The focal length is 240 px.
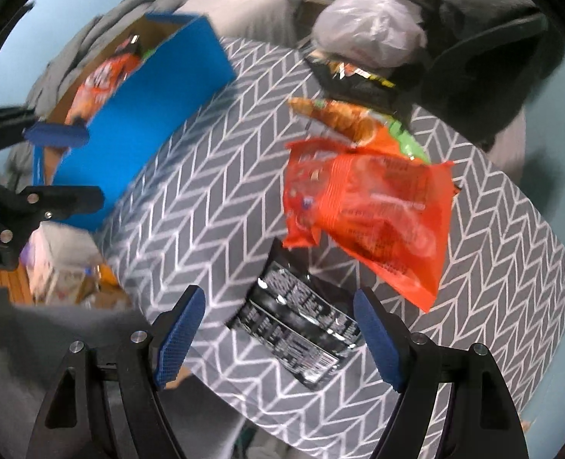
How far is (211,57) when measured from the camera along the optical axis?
0.21 meters

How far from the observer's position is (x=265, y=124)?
0.779ft

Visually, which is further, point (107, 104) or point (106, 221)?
point (106, 221)

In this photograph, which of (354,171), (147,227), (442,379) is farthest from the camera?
(147,227)

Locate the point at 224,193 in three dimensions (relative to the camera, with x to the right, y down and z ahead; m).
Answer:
(-0.058, -0.036, 0.229)

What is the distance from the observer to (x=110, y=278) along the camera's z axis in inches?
31.86

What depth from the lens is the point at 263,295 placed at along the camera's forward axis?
173 millimetres

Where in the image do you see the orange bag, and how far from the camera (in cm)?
(369, 215), 13.8 cm

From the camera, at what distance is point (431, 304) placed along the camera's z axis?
0.12 m

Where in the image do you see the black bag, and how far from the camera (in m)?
[300,326], 0.166 m

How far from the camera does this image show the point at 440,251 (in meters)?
0.12

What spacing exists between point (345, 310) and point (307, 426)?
0.441 ft

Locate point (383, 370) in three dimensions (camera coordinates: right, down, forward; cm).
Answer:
(3.7, 5.1, 6.9)

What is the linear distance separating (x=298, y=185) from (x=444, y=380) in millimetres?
154

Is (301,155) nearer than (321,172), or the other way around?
(321,172)

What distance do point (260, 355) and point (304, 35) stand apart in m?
1.66

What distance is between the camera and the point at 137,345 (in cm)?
6.4

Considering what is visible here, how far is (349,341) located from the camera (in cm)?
16.1

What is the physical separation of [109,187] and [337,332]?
0.29 metres
